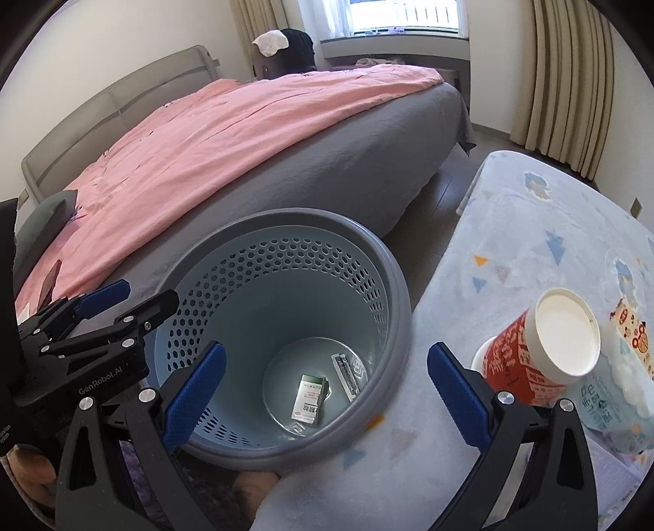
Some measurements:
| the surface at 516,255 camera distance | 20.6cm. |
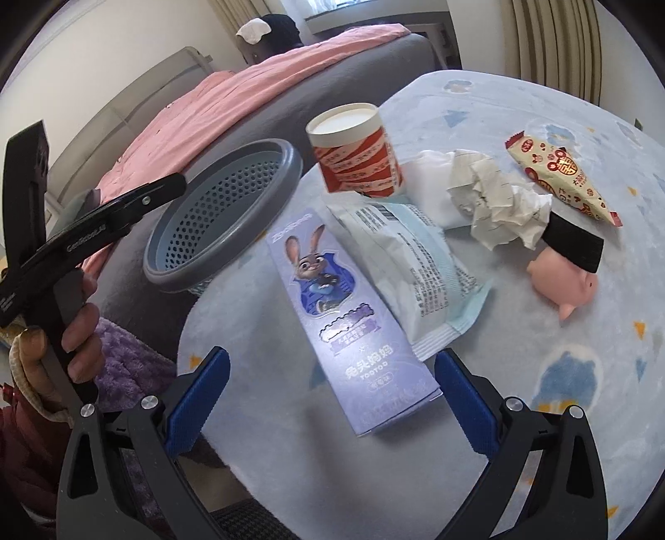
| the surface at 287,322 camera distance | 17.7cm. |
